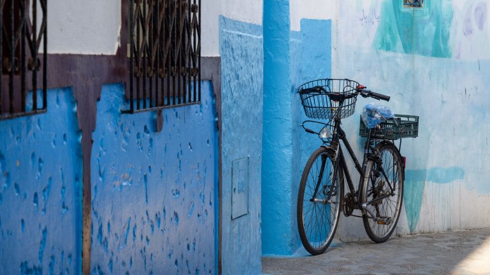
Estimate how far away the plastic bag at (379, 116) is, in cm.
832.0
